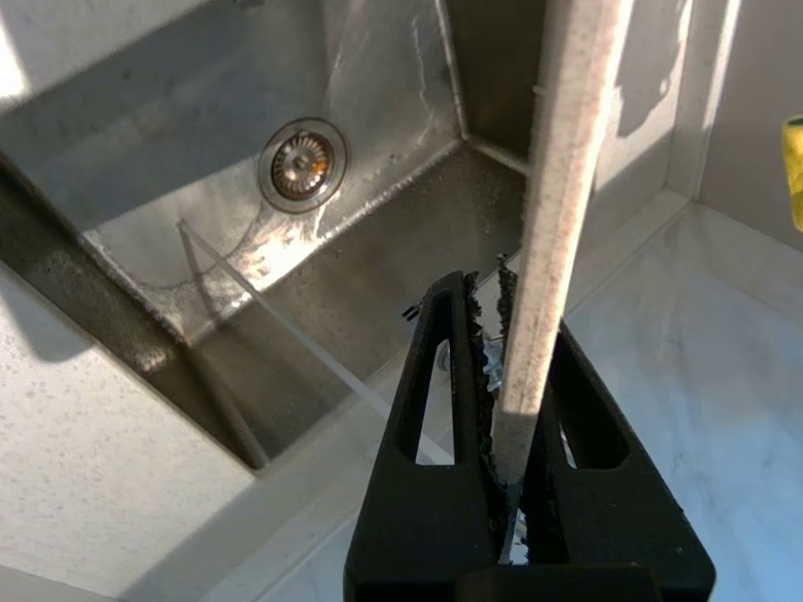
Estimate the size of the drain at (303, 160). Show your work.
Physical span ≈ 11.1 cm
Edges: (287, 211), (317, 119)
Span in pixels = √((317 - 287)² + (211 - 119)²) = 97 px
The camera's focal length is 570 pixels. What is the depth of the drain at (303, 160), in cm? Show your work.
Depth = focal length × physical span / span in pixels = 570 × 11.1 / 97 = 65.2 cm
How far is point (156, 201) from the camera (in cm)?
56.7
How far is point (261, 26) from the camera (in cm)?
53.4
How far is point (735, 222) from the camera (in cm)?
78.5
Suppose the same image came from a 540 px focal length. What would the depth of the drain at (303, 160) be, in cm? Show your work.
Depth = focal length × physical span / span in pixels = 540 × 11.1 / 97 = 61.8 cm
